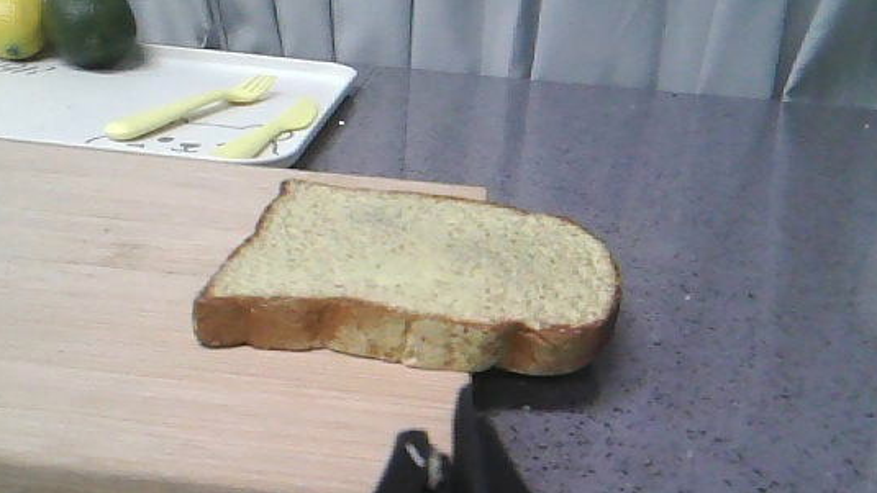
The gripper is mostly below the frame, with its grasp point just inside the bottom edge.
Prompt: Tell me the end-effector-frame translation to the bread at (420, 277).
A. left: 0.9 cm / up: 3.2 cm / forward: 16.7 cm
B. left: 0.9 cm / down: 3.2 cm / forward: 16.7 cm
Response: B

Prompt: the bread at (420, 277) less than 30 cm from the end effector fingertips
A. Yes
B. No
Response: A

